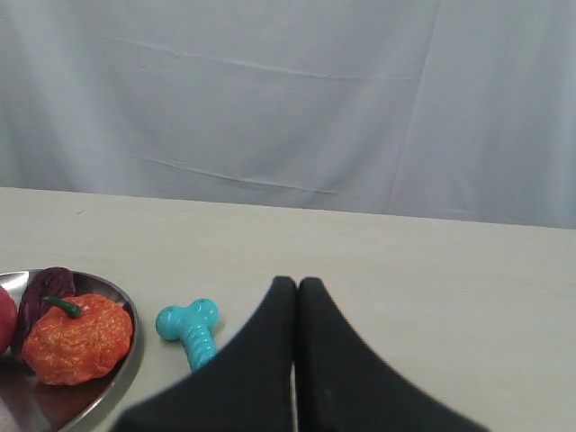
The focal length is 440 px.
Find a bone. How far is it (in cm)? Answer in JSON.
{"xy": [188, 328], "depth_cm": 40.5}
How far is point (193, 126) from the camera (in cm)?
109.2
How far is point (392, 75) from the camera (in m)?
0.973
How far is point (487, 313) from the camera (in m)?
0.487
